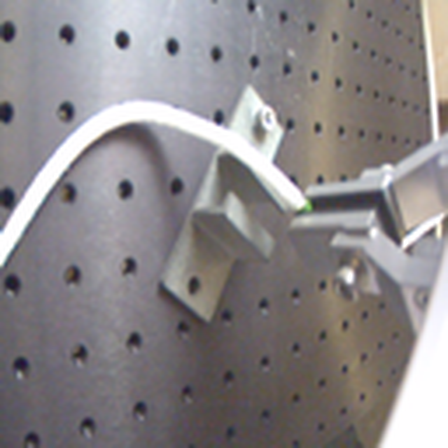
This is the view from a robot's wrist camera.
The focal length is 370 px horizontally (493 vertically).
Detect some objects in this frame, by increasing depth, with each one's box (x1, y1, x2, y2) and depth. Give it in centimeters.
- gray metal bracket: [161, 88, 284, 322], 16.2 cm
- silver screw: [256, 105, 276, 133], 18.3 cm

